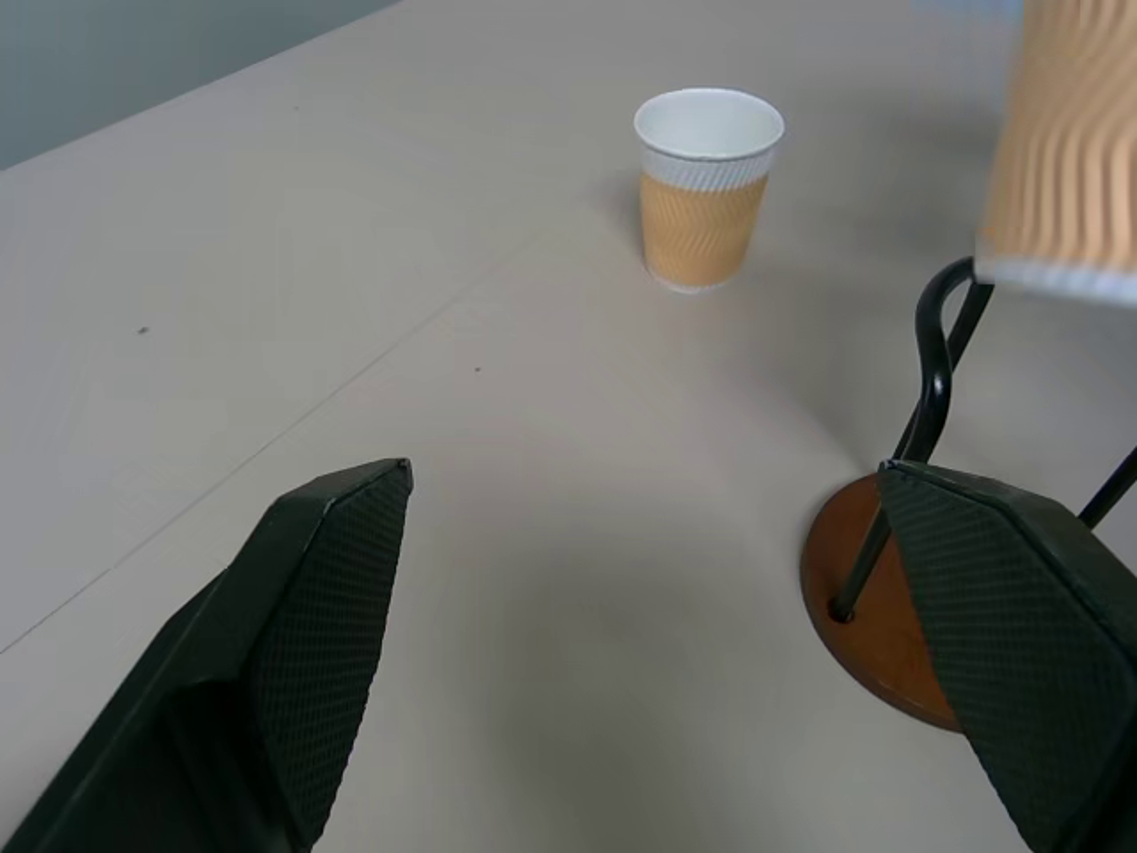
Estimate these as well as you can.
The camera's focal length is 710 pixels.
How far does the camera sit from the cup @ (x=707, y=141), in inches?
14.1
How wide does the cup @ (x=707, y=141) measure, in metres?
0.058
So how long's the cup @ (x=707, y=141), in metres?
0.100
